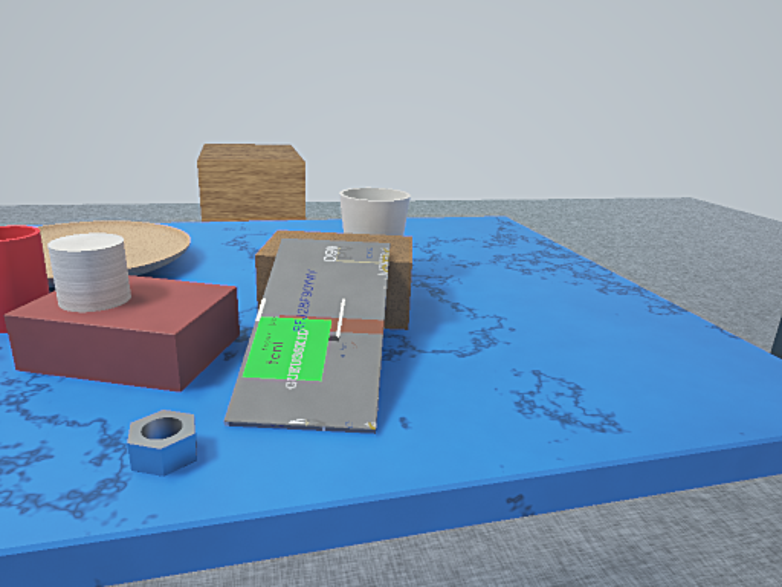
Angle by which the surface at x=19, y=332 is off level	90°
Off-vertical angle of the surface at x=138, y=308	90°
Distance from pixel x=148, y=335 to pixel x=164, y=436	7.2 cm
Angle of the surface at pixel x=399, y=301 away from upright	0°
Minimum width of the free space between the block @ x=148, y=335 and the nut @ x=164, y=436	4.8 cm
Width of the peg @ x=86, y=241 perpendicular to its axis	4.5 cm
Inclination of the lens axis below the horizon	20°
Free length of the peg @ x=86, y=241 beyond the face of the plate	4.2 cm
